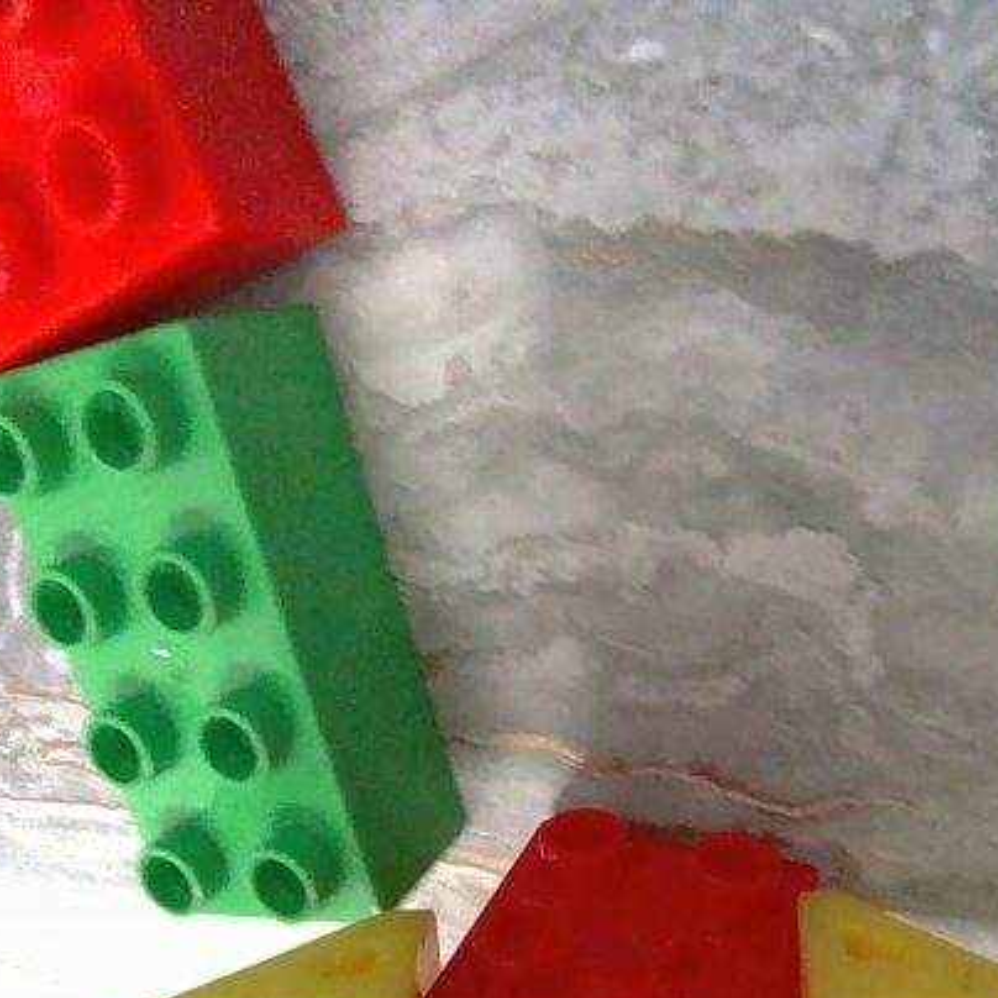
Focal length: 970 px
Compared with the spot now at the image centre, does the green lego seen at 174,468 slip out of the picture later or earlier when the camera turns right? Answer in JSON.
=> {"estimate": "earlier"}
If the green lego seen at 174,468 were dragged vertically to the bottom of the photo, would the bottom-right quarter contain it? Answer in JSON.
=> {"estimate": "no"}
